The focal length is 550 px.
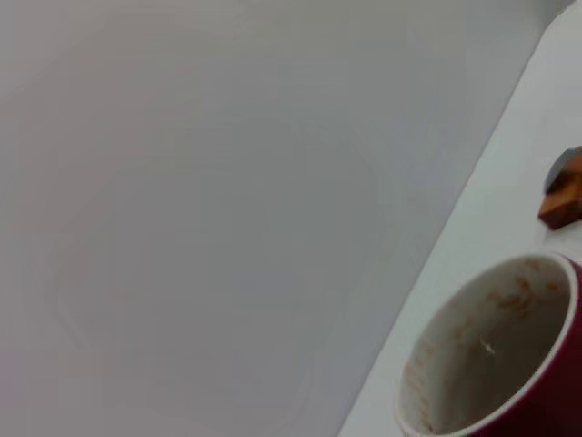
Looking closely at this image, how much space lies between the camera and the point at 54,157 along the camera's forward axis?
1.268ft

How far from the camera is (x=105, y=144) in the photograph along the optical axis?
40.0cm

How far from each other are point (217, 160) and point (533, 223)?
9.10 inches

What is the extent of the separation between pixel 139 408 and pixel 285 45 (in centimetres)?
30.4

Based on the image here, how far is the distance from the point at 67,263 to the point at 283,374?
0.183 metres

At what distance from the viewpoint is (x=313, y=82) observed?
18.45 inches

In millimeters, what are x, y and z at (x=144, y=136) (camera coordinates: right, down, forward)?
(-104, -63, 410)

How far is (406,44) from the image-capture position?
0.508 metres

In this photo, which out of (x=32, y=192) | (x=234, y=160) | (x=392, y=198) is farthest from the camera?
(x=392, y=198)

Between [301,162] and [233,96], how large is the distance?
0.076 meters

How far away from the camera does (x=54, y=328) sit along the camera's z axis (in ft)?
1.235

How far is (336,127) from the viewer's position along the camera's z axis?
1.552 ft

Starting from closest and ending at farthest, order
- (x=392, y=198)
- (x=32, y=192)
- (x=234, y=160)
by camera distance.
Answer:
(x=32, y=192), (x=234, y=160), (x=392, y=198)

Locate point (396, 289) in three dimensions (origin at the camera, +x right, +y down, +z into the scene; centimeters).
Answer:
(9.8, 6.0, 49.1)

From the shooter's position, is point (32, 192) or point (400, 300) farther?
point (400, 300)

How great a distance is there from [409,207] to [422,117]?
3.28 inches

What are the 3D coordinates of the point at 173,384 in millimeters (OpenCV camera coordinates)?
(-81, 118, 403)

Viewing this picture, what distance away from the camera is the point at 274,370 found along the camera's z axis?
43.7cm

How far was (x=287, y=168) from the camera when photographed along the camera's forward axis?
17.80 inches

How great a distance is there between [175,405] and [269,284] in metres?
0.114

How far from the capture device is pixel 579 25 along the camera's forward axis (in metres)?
0.522

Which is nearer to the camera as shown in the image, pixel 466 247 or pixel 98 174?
pixel 98 174
